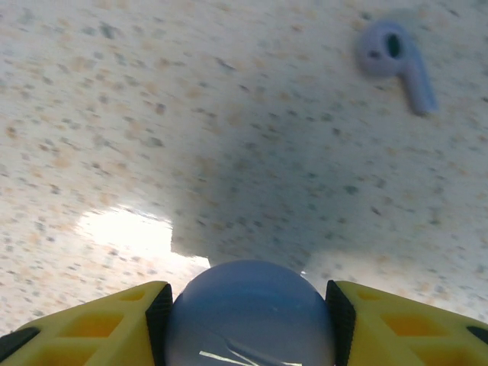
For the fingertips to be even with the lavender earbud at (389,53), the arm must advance 18 millimetres.
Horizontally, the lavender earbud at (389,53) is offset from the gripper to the right.
